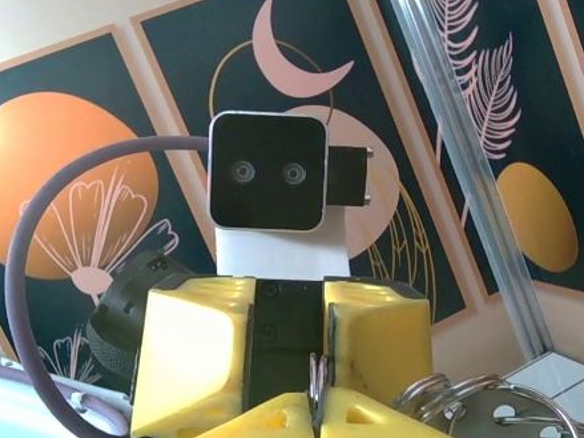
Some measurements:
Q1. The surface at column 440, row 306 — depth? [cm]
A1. approximately 87.1cm

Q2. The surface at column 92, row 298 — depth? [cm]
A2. approximately 76.5cm

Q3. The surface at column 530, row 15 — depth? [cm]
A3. approximately 62.4cm

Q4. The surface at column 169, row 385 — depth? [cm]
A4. approximately 11.2cm

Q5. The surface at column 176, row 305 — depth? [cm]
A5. approximately 11.7cm

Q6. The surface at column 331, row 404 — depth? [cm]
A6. approximately 8.3cm

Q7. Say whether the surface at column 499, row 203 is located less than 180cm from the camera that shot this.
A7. yes

